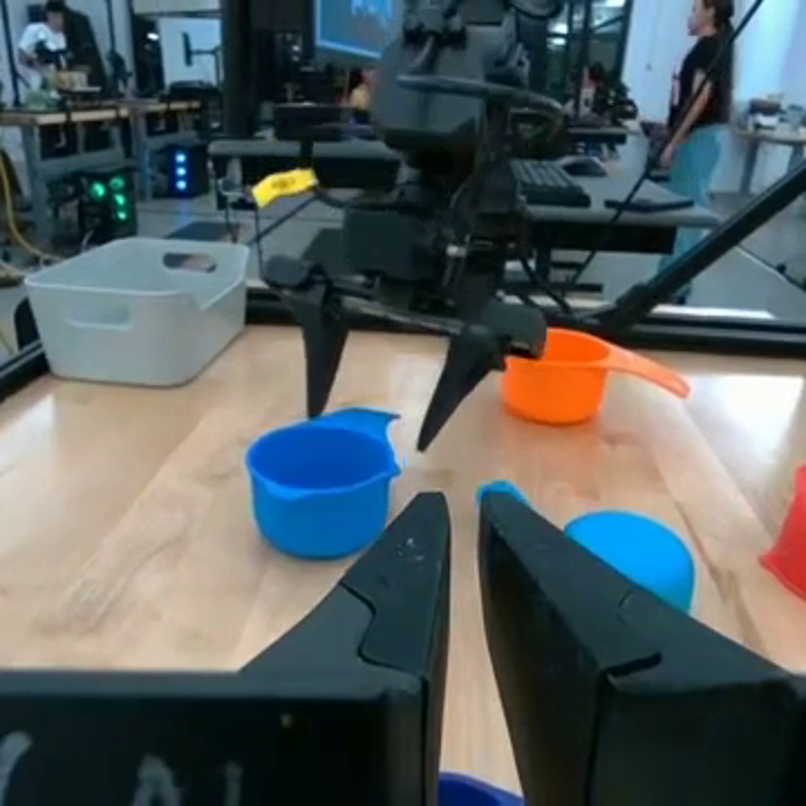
(1) Sweeping a vertical line from the image's left edge toward its right, would it reach the orange cup located at 556,383 before the blue measuring cup located at 323,466?
Solution: No.
(2) A box must be placed so both the blue measuring cup located at 323,466 and the light blue cup located at 625,538 are to its right in the image. Which one should it sit just beside, the blue measuring cup located at 323,466 or the light blue cup located at 625,538?
Solution: The blue measuring cup.
(3) If the arm drove the camera straight at either of the light blue cup located at 625,538 or the orange cup located at 556,383 at the same speed, which would leave more time to stop before impact?
Solution: The orange cup.
